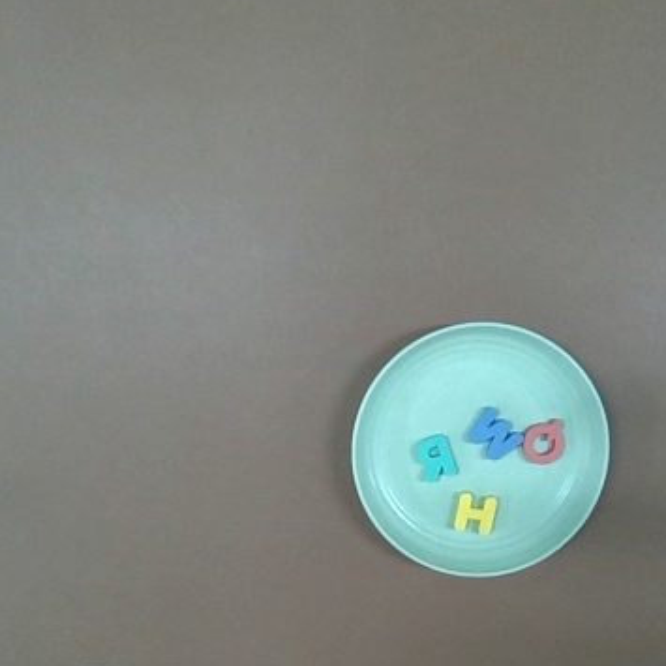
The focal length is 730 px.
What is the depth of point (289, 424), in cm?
58.6
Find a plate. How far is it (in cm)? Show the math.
Location: (481, 421)
Opposite edges: (351, 450), (608, 450)
Span in the image = 608 - 351 = 257 px
Physical span ≈ 20.0 cm
Depth = focal length · physical span / span in the image = 730 · 20.0 / 257 = 56.8 cm
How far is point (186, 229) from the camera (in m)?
0.56
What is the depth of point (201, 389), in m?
0.58
